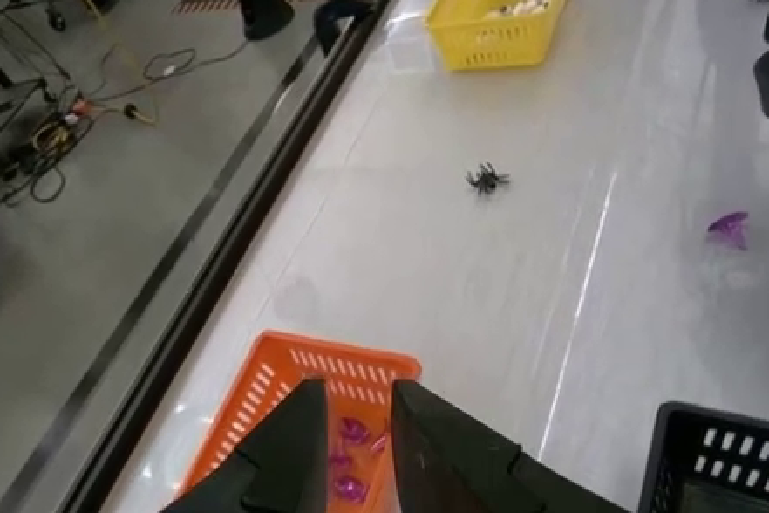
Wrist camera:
- Figure out the distance from the fingertips to the orange basket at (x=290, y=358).
- 265mm.
- Figure out the distance from the fingertips to the small purple trinket at (x=728, y=229).
- 357mm.
- Figure out the distance from the fingertips to the black spider at (x=483, y=178).
- 385mm.
